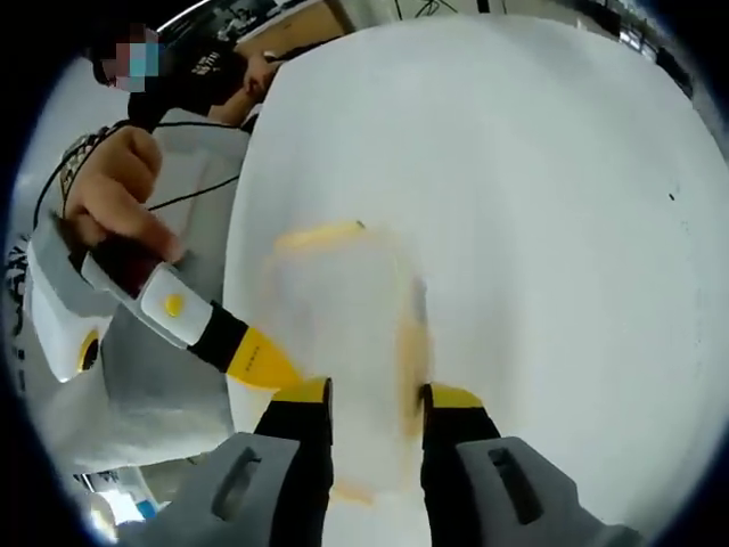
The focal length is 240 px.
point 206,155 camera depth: 28 centimetres.
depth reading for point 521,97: 18 centimetres.
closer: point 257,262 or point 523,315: Point 523,315.
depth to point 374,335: 20 centimetres.
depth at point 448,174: 20 centimetres.
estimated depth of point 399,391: 18 centimetres.
